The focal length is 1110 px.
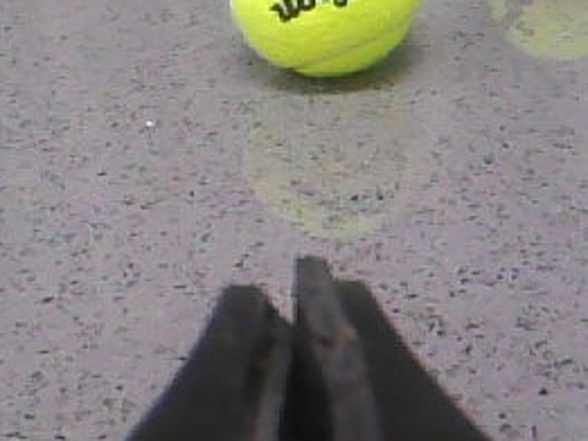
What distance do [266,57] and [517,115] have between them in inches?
3.29

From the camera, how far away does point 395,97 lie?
35.7cm

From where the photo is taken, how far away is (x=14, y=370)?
0.813 feet

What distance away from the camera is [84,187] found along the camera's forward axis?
317 millimetres

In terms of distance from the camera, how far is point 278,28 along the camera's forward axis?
0.343m

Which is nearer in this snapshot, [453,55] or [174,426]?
[174,426]

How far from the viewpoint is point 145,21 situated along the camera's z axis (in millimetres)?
433

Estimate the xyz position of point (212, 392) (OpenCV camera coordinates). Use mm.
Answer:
(-7, 14, 91)

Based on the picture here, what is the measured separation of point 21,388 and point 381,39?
0.169m

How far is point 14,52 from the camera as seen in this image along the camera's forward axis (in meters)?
0.411

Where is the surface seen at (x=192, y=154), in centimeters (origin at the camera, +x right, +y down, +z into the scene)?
(-3.0, -2.0, 33.1)

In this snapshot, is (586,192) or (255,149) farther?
(255,149)

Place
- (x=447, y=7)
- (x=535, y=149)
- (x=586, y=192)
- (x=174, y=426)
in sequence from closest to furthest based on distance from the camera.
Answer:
(x=174, y=426), (x=586, y=192), (x=535, y=149), (x=447, y=7)

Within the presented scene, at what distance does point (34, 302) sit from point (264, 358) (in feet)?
0.600

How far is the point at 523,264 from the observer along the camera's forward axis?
0.896ft

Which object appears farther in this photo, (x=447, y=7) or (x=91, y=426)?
(x=447, y=7)

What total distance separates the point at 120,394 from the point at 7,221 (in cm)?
8.5

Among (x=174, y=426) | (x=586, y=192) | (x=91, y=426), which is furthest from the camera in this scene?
(x=586, y=192)

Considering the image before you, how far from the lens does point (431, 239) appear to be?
28.5 cm

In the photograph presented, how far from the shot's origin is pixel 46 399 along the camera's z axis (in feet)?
0.782

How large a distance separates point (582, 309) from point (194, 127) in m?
0.141

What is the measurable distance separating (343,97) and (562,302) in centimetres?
12.4

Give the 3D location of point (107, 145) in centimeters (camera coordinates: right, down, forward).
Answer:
(-5.8, -2.3, 34.0)
